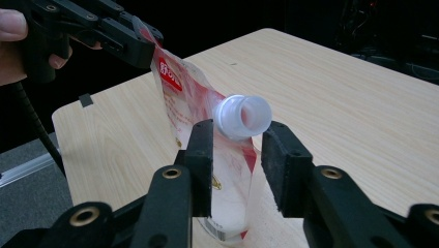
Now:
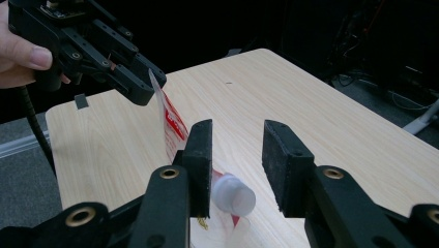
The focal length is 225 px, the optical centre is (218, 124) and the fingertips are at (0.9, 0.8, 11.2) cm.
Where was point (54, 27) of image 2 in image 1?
out of view
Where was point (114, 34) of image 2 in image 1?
out of view
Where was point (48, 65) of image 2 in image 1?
[23, 31]
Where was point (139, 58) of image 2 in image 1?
[125, 15]
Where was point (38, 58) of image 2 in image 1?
[9, 23]
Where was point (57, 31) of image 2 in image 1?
out of view
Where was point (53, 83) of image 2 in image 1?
[45, 73]
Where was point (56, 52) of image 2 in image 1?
[27, 11]
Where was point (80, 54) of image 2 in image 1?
[56, 6]
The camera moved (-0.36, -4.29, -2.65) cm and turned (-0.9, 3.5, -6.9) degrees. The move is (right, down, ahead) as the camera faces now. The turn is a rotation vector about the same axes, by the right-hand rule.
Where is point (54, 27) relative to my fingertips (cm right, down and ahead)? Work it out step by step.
In image 1: out of view, so can't triangulate
Depth by eye: about 18.4 cm
Right of the camera: about -13.6 cm
Down from the camera: about -8.0 cm
From the fingertips = (right, down, depth) - fingertips = (-13.6, -8.0, 18.4) - (0.9, 0.8, 11.2) = (-14.5, -8.8, 7.2) cm
If I closed now, would that point be between the fingertips? no
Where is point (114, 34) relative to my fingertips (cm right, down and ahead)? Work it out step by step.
In image 1: out of view, so can't triangulate
Depth by eye: about 22.8 cm
Right of the camera = (x - centre x) * depth / focal length = (114 - 218) * 22.8 / 225 = -10.5 cm
Down from the camera = (y - centre y) * depth / focal length = (34 - 124) * 22.8 / 225 = -9.1 cm
From the fingertips = (right, down, depth) - fingertips = (-10.5, -9.1, 22.8) - (0.9, 0.8, 11.2) = (-11.4, -9.9, 11.6) cm
If I closed now, would that point be between the fingertips? no
